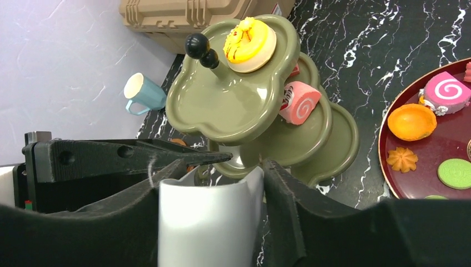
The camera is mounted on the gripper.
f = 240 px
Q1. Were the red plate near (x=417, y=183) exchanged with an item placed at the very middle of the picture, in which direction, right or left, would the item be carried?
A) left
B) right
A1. B

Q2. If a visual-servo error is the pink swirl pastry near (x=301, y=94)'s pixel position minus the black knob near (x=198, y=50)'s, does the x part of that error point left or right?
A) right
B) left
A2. A

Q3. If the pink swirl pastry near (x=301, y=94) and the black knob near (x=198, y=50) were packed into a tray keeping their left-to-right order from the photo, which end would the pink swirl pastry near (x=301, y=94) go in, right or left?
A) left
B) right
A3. B

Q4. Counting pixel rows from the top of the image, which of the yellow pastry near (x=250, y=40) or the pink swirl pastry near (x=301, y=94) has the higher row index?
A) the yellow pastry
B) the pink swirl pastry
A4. B

